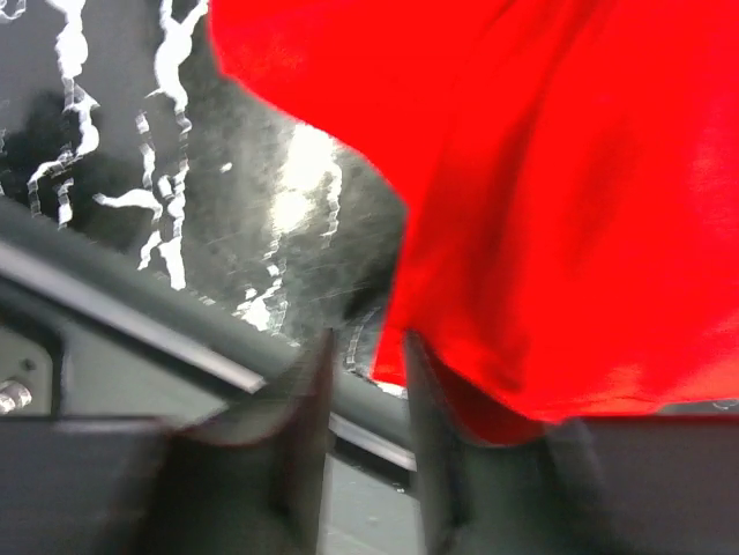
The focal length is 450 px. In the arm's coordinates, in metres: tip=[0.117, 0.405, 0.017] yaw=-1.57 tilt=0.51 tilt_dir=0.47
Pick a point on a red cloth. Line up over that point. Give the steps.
Red cloth: at (552, 138)
Going straight down, the gripper lands at: (374, 331)
Offset right in the picture ≈ 0.047 m
Offset up in the picture ≈ 0.066 m
Picture right, in the arm's axes = (cos(yaw), sin(yaw)) = (cos(-1.57), sin(-1.57)) = (0.001, -1.000)
Picture up, in the arm's axes = (-sin(yaw), cos(yaw)) = (1.000, 0.001)
Move = offset right × picture right + offset up × picture up = 0.047 × (0.001, -1.000) + 0.066 × (1.000, 0.001) = (0.066, -0.047) m
Goal = tip + move = (0.117, 0.405) + (0.066, -0.047) = (0.183, 0.358) m
Distance to move = √(0.066² + (-0.047)²) = 0.081 m
Lined up before moving (within 0.02 m)? 0.081 ≥ 0.02, so no
